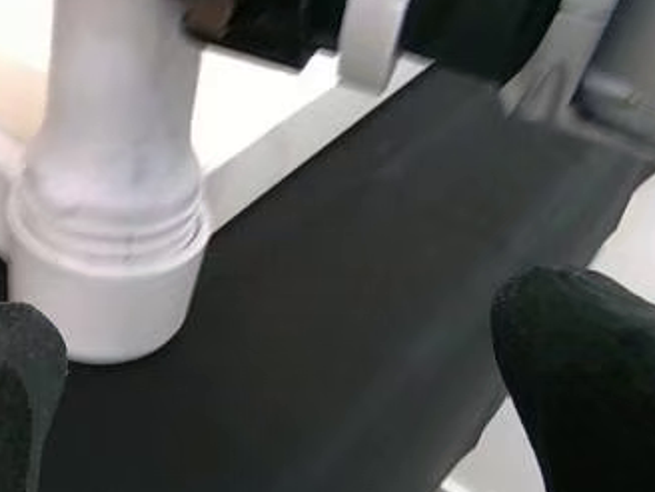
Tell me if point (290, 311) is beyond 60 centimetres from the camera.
nope

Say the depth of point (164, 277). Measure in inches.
~9.0 inches

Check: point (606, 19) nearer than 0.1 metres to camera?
nope

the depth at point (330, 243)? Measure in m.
~0.337 metres

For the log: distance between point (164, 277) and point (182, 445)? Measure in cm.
~5.1 centimetres

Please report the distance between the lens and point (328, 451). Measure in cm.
~25.5 centimetres

